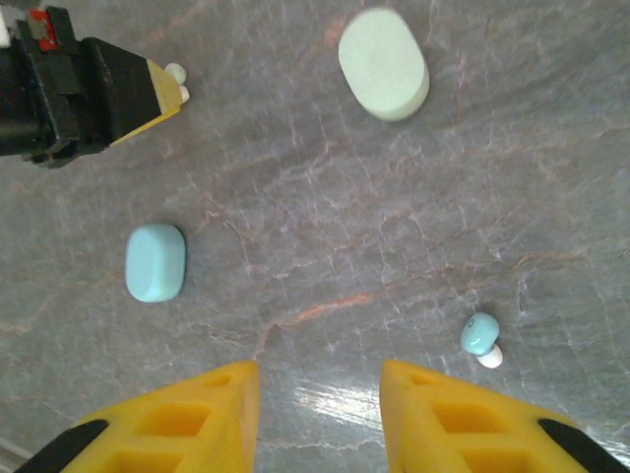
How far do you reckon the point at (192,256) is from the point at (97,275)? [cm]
A straight line from the point at (192,256) to the point at (97,275) would be 11.6 centimeters long.
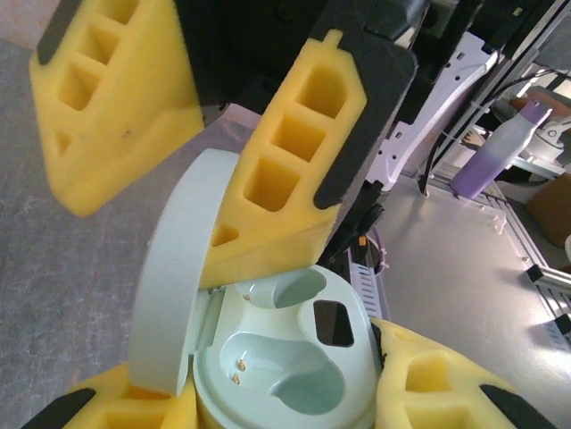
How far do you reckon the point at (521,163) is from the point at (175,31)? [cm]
A straight line from the point at (521,163) to the point at (175,31) would be 130.9 centimeters long.
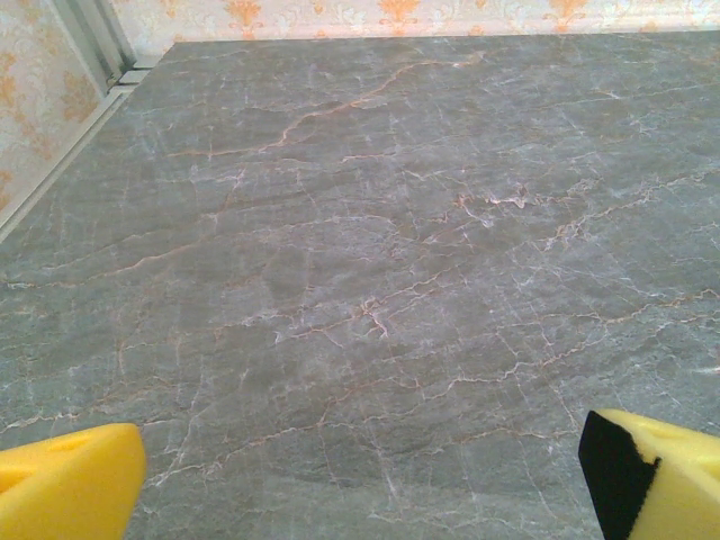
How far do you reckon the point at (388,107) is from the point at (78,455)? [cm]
A straight line from the point at (388,107) to the point at (78,455) would be 29.5 centimeters long.
